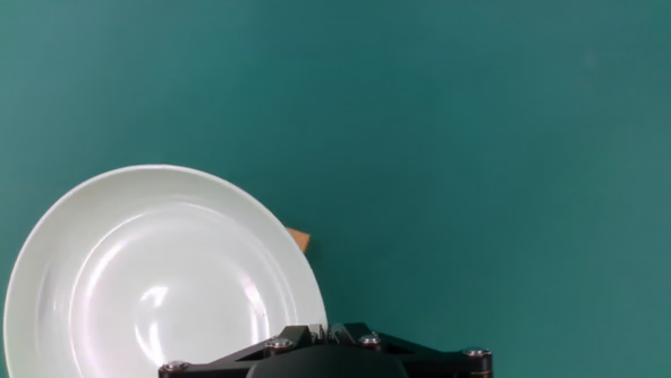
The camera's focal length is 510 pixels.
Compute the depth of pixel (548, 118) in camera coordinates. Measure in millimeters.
422

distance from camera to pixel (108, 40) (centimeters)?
41

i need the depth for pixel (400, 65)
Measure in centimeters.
42

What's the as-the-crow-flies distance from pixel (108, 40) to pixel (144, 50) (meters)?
0.03

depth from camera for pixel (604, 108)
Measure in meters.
0.42

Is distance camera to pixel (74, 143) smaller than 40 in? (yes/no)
yes

